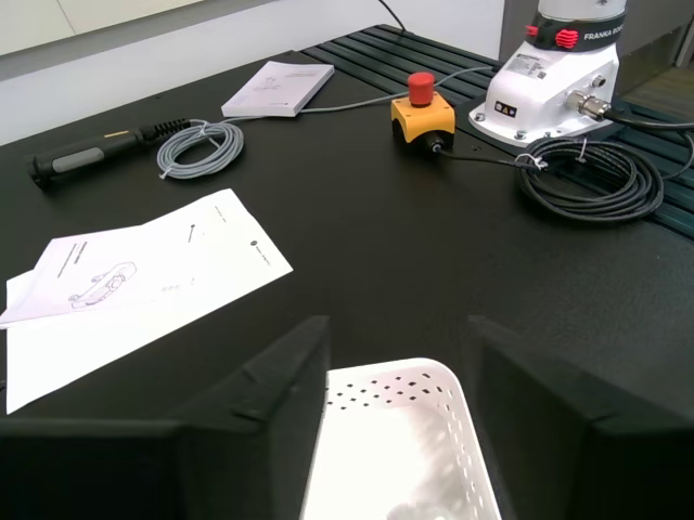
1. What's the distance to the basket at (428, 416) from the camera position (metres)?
0.337 m
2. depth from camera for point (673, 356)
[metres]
0.354 m
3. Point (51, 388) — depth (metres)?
0.395 m
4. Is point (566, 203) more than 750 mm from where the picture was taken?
no
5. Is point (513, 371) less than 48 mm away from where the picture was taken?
no
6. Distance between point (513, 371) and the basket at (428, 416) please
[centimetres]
28.0 cm
